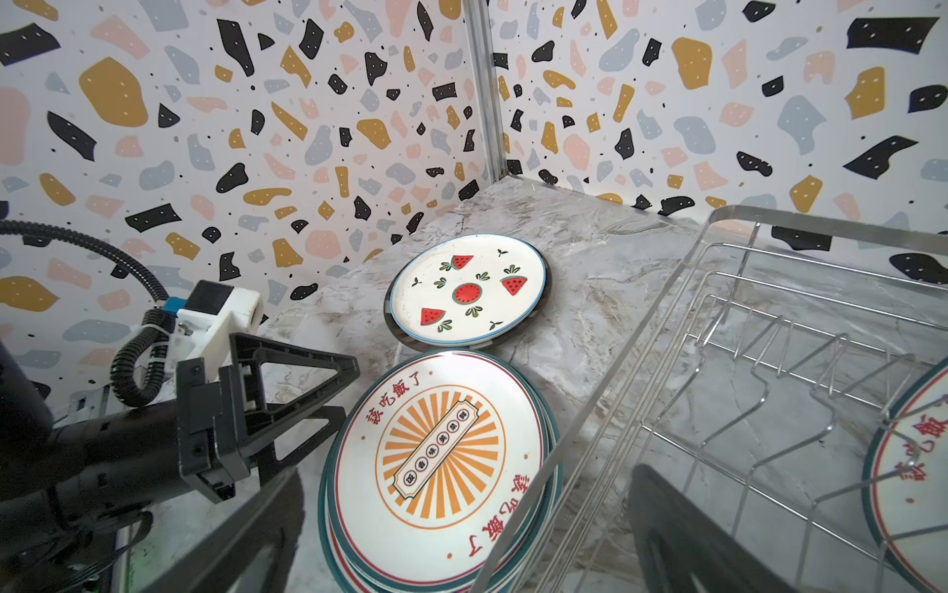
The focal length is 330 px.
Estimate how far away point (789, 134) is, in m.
0.381
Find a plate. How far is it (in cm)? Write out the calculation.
Pixel: (469, 289)
Edge pixels: (384, 309), (548, 273)
Size in pixels = √((548 - 384)² + (309 - 273)²) = 168 px
True size ≈ 21.5 cm
Depth = focal length × true size / size in pixels = 330 × 21.5 / 168 = 42.2 cm
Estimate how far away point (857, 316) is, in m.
0.325
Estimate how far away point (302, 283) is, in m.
0.609
